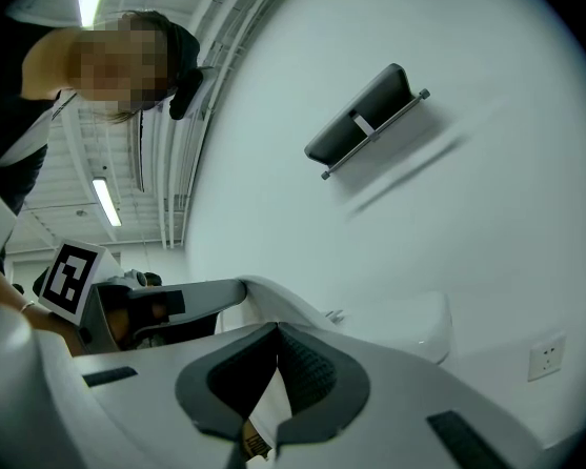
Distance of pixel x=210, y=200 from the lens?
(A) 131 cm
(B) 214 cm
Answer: (A)
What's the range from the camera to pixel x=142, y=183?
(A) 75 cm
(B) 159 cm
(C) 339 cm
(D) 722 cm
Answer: (B)
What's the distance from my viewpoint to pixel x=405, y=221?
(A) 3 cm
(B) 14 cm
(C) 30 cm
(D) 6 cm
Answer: (C)
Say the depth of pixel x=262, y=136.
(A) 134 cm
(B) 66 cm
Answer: (B)
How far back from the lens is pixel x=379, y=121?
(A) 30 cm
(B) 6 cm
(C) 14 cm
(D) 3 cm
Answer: (A)
